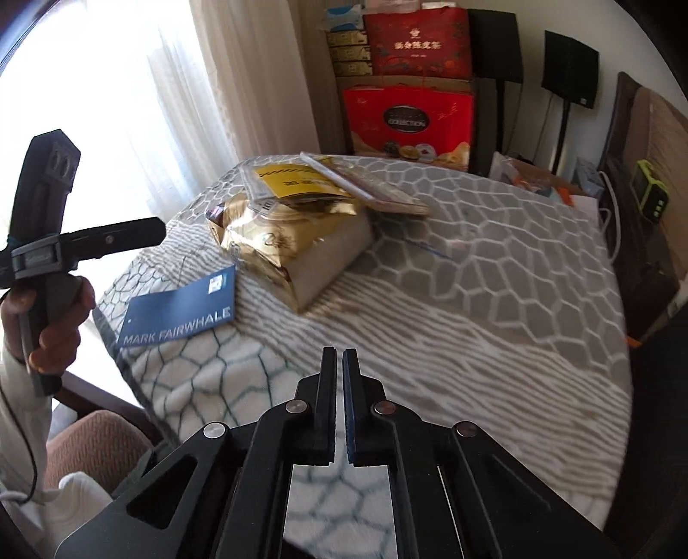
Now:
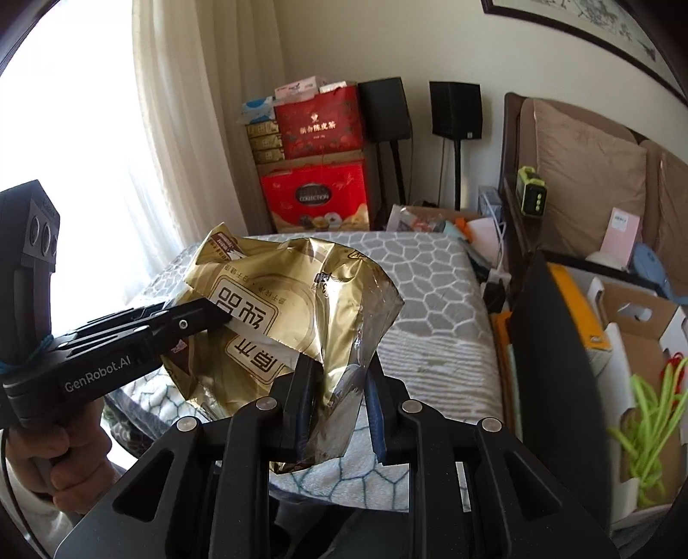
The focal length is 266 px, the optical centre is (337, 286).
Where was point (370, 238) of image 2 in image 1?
[502, 191]
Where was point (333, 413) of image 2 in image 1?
moved
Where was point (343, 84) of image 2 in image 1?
[452, 4]
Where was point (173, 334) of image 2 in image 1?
moved
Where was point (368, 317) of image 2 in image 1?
moved
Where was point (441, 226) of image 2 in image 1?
[547, 191]
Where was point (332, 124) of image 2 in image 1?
[436, 44]
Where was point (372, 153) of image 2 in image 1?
[475, 89]
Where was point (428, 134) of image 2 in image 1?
[536, 86]
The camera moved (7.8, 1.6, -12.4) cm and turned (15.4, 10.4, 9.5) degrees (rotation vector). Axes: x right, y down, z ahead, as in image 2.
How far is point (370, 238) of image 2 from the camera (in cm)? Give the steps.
Match in image 1: (502, 191)
Lens distortion: too large to triangulate
Depth by eye ~ 44.5 cm
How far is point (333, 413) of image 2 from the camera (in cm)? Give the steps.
Match in image 1: it moved, so can't triangulate
Depth by eye ~ 9.7 cm
